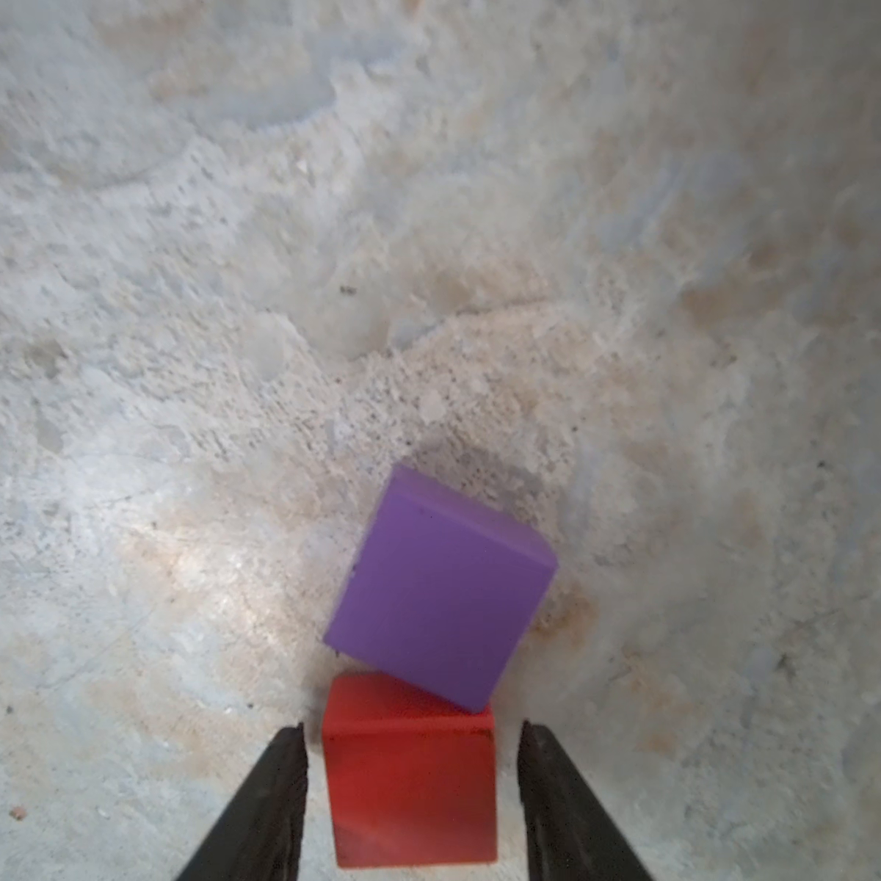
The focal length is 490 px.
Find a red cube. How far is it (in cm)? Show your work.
Pixel: (409, 750)
Edges: (326, 771), (495, 765)
Apparent size = √((495 - 326)² + (771 - 765)²) = 169 px
Real size ≈ 3.0 cm
Distance = focal length × real size / apparent size = 490 × 3.0 / 169 = 8.7 cm
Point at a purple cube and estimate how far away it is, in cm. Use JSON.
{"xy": [453, 573], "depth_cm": 7.9}
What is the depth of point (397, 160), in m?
0.080
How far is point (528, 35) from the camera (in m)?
0.076
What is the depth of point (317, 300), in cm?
8.5
